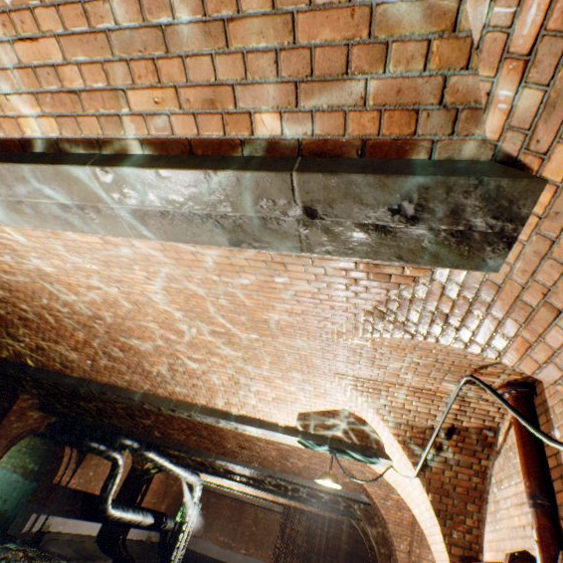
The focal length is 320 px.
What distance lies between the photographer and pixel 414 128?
1395mm

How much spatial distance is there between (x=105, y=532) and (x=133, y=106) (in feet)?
77.0

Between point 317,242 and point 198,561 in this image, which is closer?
point 317,242

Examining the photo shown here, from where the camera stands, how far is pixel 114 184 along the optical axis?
6.37 feet

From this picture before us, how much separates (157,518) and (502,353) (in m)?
21.9

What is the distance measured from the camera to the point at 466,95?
1271 millimetres

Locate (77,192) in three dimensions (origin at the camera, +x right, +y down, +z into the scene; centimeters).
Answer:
(-132, -58, 209)

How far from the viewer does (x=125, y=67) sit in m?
1.62

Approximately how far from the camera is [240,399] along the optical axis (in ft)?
18.0

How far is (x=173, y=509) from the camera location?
24510 mm

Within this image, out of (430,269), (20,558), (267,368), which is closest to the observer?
(430,269)

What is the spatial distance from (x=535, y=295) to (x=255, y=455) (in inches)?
374

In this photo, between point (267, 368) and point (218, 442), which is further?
point (218, 442)

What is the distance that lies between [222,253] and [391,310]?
1452mm

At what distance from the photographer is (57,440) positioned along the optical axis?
45.7 ft

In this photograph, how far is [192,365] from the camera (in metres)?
5.26

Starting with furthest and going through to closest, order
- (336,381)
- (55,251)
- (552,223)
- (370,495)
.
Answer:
(370,495), (336,381), (55,251), (552,223)

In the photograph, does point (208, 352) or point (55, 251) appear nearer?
point (55, 251)

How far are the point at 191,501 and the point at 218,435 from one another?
39.8 ft

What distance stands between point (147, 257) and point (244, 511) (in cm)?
2946

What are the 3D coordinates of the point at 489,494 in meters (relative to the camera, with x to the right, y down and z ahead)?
(2.61, 2.67, 3.94)

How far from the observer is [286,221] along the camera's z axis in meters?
1.79

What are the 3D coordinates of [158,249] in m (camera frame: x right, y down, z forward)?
(-1.03, -0.27, 2.71)
